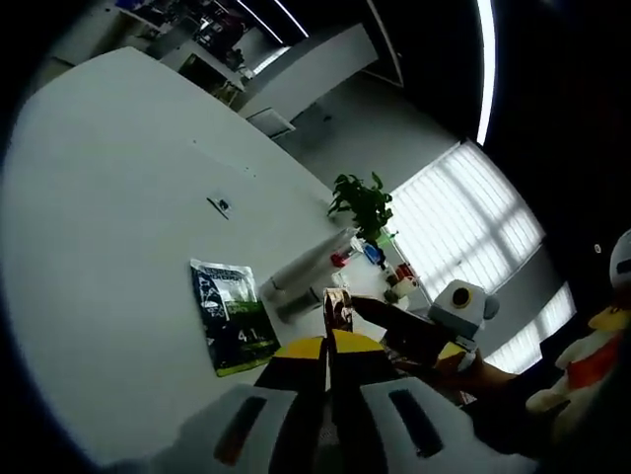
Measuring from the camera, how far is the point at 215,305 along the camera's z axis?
238 mm

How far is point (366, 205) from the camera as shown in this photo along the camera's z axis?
3.315 feet

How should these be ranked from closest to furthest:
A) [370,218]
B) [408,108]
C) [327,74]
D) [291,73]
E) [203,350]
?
[203,350] → [370,218] → [291,73] → [327,74] → [408,108]

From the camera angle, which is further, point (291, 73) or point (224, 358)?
point (291, 73)

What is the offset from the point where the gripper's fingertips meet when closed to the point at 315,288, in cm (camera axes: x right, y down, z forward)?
(-0.3, 2.9, 18.4)

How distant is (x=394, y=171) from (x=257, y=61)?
4540 mm

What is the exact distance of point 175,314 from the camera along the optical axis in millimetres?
184

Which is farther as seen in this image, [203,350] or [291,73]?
[291,73]

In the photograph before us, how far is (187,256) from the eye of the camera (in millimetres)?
250

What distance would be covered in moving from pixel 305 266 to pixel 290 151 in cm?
351.4

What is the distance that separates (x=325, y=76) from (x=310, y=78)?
0.25 metres

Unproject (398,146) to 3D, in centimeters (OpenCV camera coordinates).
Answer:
(112.0, -126.2, 260.3)

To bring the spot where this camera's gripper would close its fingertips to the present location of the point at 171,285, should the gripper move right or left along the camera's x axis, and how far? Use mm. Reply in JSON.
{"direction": "left", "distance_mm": 178}

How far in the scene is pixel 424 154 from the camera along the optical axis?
95.59 inches

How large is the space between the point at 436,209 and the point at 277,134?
79.31 inches

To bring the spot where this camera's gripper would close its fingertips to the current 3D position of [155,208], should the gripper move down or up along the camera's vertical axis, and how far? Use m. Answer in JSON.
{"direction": "up", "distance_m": 0.091}

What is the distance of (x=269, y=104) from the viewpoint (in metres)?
2.42

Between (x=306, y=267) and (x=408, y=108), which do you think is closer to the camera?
(x=306, y=267)

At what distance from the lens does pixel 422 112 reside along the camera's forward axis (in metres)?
2.52

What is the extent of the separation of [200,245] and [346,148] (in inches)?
119.86

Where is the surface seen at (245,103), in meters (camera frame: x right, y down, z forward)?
(-0.979, -1.764, 2.235)

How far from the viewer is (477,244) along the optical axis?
1.95 meters

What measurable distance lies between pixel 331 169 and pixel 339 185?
199.5 cm

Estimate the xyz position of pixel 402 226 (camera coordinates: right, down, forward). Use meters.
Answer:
(1.043, -0.118, 2.466)

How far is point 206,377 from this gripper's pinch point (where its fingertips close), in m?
0.17

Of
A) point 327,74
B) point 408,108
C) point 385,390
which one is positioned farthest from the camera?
point 408,108

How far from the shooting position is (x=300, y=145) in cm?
335.4
